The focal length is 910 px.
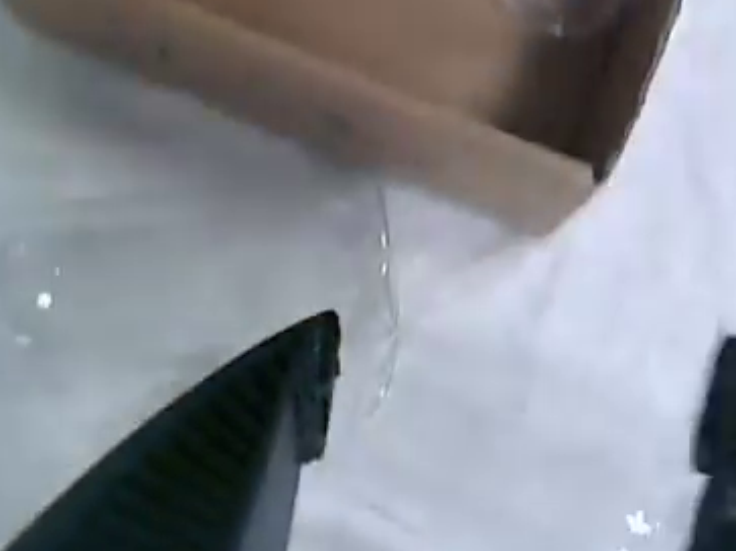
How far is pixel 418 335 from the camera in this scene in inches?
9.62

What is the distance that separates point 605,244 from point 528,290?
0.03m

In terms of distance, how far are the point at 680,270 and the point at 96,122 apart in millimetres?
166

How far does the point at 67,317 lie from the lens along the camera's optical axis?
0.24 meters

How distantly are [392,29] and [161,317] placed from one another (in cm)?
10.3

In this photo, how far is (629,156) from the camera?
0.834 feet

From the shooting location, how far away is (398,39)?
0.26 m

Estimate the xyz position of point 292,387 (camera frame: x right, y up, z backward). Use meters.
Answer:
(-0.010, -0.014, -0.119)

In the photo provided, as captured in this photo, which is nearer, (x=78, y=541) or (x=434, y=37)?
(x=78, y=541)

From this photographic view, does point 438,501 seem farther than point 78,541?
Yes

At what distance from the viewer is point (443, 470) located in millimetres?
238

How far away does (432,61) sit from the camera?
0.26 meters

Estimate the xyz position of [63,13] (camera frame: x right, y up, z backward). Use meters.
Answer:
(-0.076, 0.066, -0.230)

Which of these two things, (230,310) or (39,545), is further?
(230,310)

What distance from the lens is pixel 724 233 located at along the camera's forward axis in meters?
0.25

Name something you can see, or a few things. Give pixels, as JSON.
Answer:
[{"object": "uncapped clear bottle", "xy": [157, 288]}]

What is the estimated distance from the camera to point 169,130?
254 mm

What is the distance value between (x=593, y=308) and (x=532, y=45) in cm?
7.8
